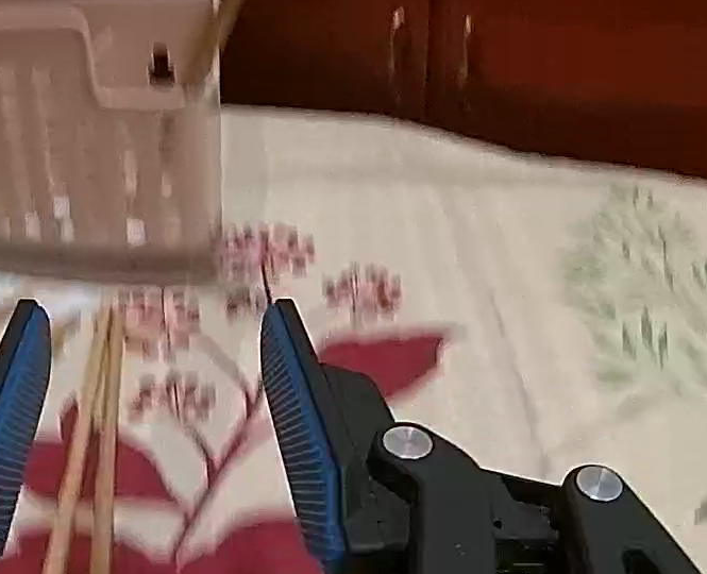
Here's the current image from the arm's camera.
> I need the actual distance from the spot at pixel column 442, row 248 to the spot at pixel column 86, row 209, not the on-screen one. [inches]
about 8.1 inches
> Determine whether the spot at pixel column 369, row 493 is located at a distance greater than 7 inches from the camera. (yes/no)
no
> What's the camera's distance to the spot at pixel column 442, row 248? [inches]
about 15.3 inches
